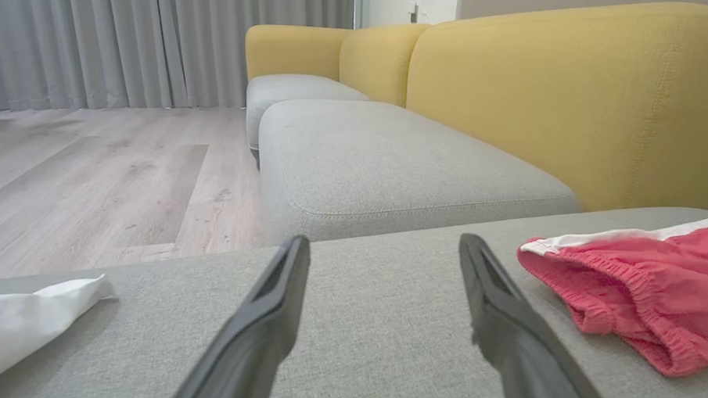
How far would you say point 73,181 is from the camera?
1616mm

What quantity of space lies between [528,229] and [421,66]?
119.8 centimetres

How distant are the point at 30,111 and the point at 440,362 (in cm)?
377.1

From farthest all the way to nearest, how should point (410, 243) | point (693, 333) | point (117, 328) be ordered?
point (410, 243), point (117, 328), point (693, 333)

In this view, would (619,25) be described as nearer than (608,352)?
No

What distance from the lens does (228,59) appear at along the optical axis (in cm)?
331.3

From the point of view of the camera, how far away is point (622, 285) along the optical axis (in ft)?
0.770

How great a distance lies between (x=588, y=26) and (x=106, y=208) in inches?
59.90

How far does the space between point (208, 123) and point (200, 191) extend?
1.350m

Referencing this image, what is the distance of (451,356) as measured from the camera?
0.230 m

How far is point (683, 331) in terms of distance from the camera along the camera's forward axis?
21.1cm

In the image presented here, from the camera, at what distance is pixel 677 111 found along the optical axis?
23.76 inches

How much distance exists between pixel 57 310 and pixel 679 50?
0.860 m

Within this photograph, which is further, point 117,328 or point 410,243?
point 410,243

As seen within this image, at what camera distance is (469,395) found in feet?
0.667

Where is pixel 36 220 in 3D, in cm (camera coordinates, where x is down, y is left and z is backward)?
(7.1, 102.1, -127.1)

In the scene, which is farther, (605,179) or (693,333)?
(605,179)

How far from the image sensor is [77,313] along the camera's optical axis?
0.256 meters

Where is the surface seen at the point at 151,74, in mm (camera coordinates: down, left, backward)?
(-997, 1618, -3203)

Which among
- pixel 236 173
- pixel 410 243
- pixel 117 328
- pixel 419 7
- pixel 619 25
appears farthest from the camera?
pixel 419 7

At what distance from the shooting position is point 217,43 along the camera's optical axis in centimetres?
325.4

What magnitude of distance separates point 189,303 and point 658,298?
32.0 cm

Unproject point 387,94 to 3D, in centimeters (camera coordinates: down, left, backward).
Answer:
(-47.6, -15.6, -175.5)
